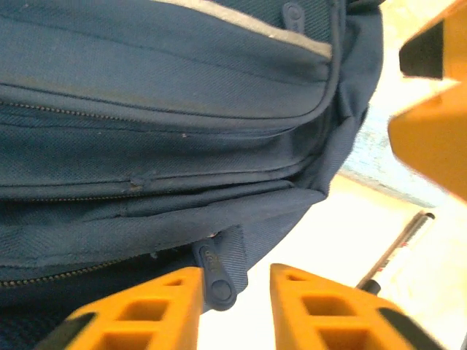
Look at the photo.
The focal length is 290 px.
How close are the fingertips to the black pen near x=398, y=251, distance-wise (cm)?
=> Around 21.9 centimeters.
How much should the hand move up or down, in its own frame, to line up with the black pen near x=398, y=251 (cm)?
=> Down 10.1 centimeters.
